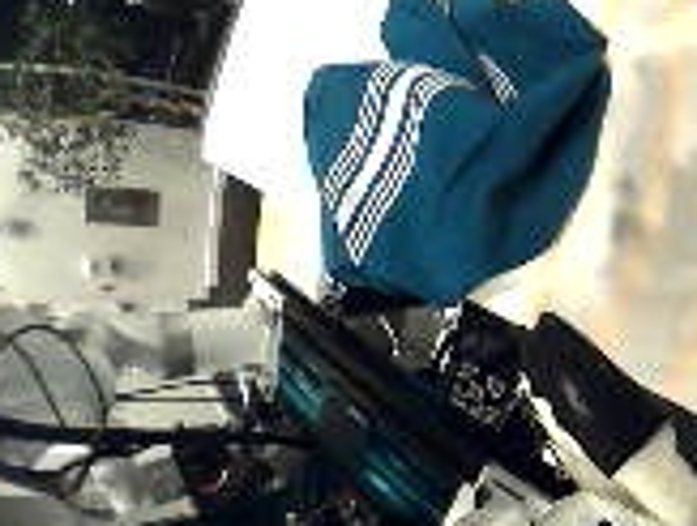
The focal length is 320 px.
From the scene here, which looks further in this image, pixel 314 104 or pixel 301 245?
pixel 301 245

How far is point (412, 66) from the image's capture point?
21.2 cm

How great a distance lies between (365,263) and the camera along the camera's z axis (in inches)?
11.80

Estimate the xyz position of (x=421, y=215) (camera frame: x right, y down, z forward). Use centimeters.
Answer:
(5.2, -3.5, 23.1)

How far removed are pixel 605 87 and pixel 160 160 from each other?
3.512m

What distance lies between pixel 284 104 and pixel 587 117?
1.970 feet

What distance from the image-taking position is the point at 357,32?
45.2 cm

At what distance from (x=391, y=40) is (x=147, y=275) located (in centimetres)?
358.7

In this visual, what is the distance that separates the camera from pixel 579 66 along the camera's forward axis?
0.477ft

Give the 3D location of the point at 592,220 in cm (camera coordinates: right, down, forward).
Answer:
(18.5, -3.3, 20.3)

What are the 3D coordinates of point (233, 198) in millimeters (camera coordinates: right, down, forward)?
(-1140, -612, 3122)

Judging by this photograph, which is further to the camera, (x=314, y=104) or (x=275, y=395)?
(x=275, y=395)

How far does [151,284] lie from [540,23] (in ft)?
12.457

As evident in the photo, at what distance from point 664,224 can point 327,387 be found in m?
0.378

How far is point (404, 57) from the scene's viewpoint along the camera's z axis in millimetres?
310

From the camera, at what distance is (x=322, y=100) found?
277 millimetres

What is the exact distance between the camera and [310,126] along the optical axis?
304 millimetres

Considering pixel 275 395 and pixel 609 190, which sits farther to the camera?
pixel 275 395

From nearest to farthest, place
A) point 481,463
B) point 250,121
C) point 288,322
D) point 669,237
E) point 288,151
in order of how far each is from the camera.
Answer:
point 669,237 → point 481,463 → point 288,322 → point 288,151 → point 250,121

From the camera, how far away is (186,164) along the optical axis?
3076 millimetres

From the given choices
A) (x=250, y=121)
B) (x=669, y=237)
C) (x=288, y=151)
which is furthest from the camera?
(x=250, y=121)

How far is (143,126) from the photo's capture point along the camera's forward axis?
2.729 metres

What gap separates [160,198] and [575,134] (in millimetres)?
3522
